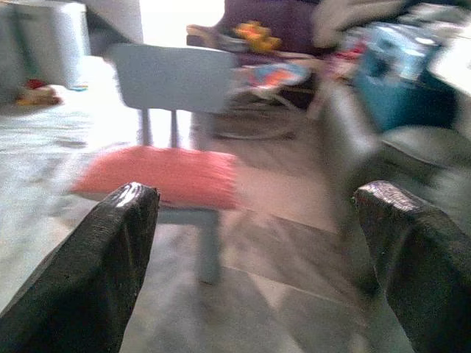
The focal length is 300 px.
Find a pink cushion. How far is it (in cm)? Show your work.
Pixel: (190, 178)
Endpoints: (86, 170), (234, 181)
Apparent size = sqrt((234 - 86)^2 + (181 - 170)^2) = 148 px
True size ≈ 41.0 cm
Distance = focal length * true size / apparent size = 300 * 41.0 / 148 = 83.1 cm
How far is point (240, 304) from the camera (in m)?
0.904
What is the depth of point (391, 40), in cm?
101.7
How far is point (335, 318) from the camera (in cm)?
88.8
